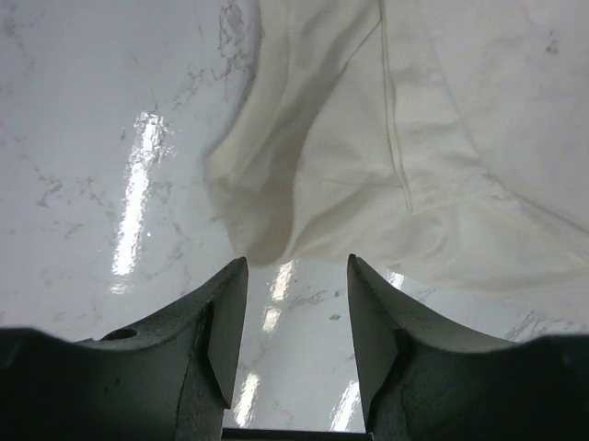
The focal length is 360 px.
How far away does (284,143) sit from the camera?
29.1 cm

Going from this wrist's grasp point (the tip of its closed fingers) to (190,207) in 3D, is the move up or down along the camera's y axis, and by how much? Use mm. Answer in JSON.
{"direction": "up", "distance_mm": 31}

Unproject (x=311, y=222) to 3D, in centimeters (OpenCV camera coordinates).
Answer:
(1.1, 0.1, 31.7)

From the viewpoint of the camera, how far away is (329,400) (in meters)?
0.38

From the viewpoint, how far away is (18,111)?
0.799ft

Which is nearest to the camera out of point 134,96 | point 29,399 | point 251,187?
point 29,399

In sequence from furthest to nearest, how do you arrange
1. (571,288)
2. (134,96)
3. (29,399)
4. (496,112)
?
1. (571,288)
2. (496,112)
3. (134,96)
4. (29,399)

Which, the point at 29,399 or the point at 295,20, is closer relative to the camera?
the point at 29,399

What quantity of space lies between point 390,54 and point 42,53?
25.2 cm

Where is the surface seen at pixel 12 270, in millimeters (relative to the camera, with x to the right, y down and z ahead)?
(-219, 37, 272)

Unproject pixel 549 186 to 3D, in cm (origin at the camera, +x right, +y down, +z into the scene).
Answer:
(25.7, -3.6, 36.6)

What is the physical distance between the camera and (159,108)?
0.863 feet

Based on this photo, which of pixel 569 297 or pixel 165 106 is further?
pixel 569 297

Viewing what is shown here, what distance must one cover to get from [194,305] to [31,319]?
27.3cm

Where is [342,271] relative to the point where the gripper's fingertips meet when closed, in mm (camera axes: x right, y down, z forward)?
(42, 28, 189)

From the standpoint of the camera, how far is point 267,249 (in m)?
0.32

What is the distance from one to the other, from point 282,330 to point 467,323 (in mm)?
208

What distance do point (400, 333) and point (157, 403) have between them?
48 millimetres

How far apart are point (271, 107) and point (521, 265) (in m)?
0.31

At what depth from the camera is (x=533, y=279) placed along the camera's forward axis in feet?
1.30

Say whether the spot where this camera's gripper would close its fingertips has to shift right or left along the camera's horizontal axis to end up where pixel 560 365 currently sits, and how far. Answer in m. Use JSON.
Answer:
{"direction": "right", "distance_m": 0.026}

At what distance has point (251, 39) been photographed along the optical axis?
10.40 inches

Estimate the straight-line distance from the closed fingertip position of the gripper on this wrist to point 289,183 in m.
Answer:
0.16

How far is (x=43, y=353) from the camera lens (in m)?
0.04

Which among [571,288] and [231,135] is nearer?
[231,135]

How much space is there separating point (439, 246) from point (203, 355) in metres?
0.31

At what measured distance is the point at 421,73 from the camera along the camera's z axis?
0.30 meters
